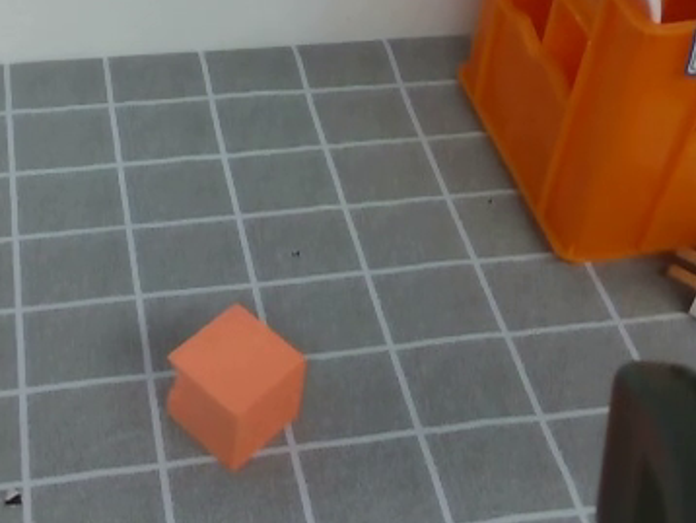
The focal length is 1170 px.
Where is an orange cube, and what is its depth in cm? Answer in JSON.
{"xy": [238, 387], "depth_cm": 42.2}
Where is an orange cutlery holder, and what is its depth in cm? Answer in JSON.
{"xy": [640, 144], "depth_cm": 47.4}
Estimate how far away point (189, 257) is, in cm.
51.7
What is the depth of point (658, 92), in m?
0.454
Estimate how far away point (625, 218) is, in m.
0.507
